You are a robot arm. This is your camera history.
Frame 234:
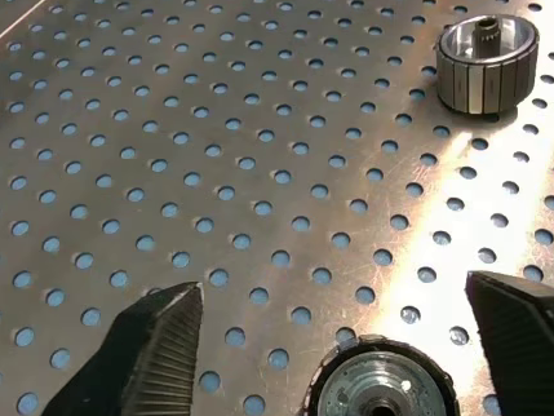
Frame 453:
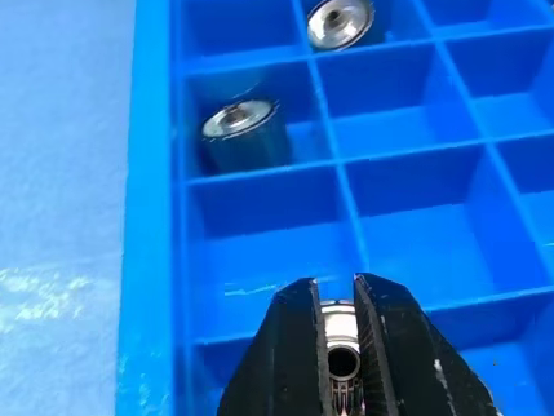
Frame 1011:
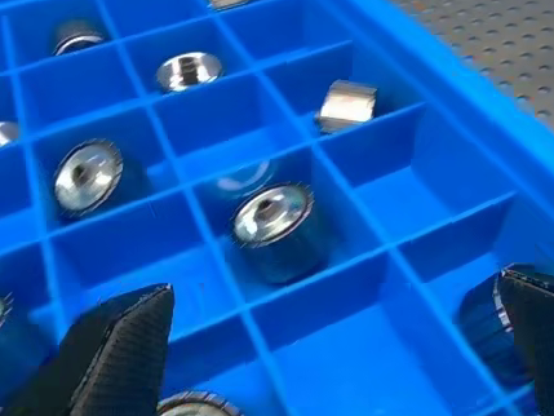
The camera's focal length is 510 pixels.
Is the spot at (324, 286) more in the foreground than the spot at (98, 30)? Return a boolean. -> True
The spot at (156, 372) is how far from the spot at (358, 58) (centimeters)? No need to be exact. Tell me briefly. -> Around 19 cm, point to point.
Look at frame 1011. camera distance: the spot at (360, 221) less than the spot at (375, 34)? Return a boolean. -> True
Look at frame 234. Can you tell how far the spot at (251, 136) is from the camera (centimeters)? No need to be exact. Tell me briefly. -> Looks like 21 cm.
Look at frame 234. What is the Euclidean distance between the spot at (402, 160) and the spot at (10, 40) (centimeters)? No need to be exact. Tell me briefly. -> 20 cm or so.
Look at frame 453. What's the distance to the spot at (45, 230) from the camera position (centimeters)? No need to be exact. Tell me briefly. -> That's 22 cm.
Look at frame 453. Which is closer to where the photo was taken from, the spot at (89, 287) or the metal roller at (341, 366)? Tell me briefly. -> The metal roller at (341, 366), by the look of it.
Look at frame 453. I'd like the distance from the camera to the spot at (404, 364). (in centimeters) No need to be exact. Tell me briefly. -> That's 7 cm.
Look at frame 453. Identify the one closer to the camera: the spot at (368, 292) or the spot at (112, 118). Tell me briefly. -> Pretty sure it's the spot at (368, 292).
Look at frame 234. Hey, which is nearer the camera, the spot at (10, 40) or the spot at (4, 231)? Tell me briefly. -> The spot at (4, 231) is closer to the camera.
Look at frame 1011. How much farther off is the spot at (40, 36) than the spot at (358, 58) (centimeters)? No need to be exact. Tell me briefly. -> My estimate is 4 cm.
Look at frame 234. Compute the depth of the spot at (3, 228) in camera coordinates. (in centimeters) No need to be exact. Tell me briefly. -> Approximately 20 cm.
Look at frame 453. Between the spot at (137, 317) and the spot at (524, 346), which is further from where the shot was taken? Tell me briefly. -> I think the spot at (524, 346).
